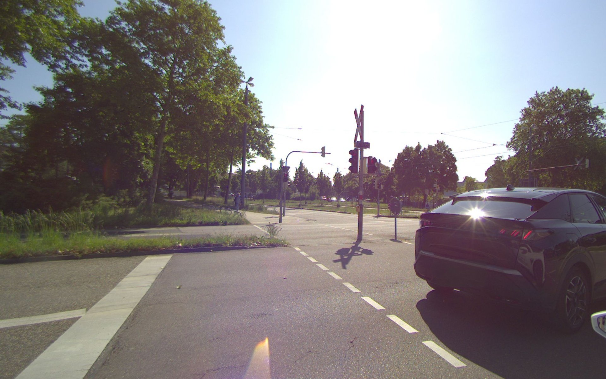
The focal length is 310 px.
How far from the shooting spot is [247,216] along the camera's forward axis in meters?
19.5

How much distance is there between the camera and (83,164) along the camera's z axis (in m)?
22.0

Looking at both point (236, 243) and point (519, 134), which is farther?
point (519, 134)

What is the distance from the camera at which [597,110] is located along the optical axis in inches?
1694

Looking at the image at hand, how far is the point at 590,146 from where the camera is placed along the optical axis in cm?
4130

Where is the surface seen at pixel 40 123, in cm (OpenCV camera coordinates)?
(-1841, -457, 2159)

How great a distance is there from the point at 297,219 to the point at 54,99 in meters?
19.1

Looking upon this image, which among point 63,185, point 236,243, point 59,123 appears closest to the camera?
point 236,243

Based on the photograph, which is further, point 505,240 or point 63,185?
point 63,185

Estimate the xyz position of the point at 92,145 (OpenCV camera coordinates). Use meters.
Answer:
(-15.14, -3.18, 22.09)

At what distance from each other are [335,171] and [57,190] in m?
41.1

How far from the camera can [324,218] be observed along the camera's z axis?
21.5 meters

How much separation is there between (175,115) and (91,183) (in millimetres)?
14192

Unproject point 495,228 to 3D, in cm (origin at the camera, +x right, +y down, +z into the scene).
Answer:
(197, 36, 323)

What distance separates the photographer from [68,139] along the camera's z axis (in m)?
22.1

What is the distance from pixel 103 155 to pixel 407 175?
50.7 meters

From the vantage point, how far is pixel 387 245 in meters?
9.04

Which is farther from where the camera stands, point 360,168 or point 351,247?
point 360,168

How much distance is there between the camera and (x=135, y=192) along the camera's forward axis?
78.7 ft

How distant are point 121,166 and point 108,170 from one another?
95 cm

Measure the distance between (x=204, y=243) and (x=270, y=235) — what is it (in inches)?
89.6

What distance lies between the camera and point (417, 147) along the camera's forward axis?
60167 mm

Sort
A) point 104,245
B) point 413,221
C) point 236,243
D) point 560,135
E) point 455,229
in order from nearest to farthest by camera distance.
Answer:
1. point 455,229
2. point 413,221
3. point 104,245
4. point 236,243
5. point 560,135
